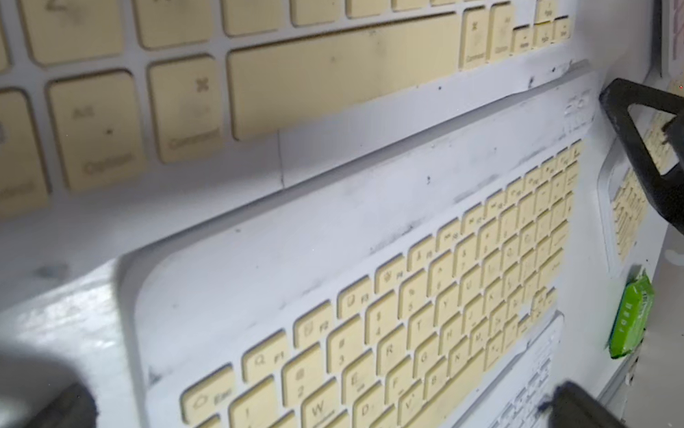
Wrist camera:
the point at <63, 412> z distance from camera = 8.8 centimetres.
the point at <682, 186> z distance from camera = 27.1 centimetres.
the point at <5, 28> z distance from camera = 6.3 centimetres.
